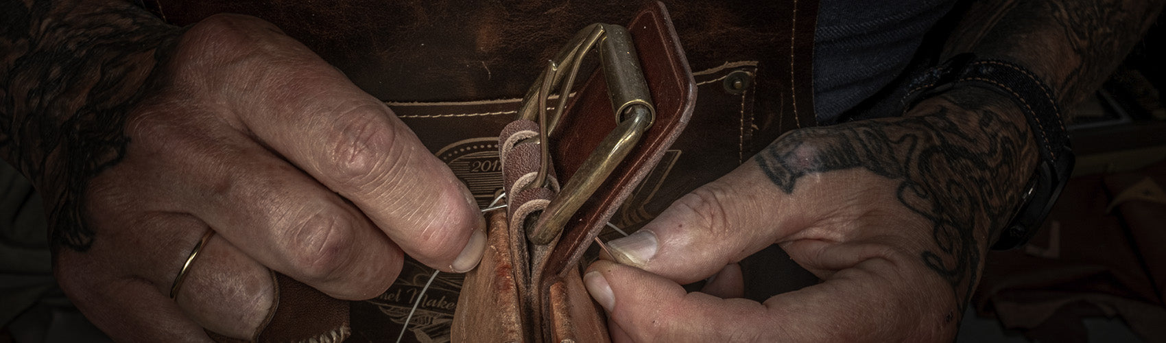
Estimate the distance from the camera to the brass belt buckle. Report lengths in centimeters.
About 17.8 cm.
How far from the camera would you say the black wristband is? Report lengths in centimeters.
About 28.7 cm.
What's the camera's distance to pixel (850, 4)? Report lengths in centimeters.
About 26.1 cm.
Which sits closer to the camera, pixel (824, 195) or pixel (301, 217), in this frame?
Pixel (301, 217).
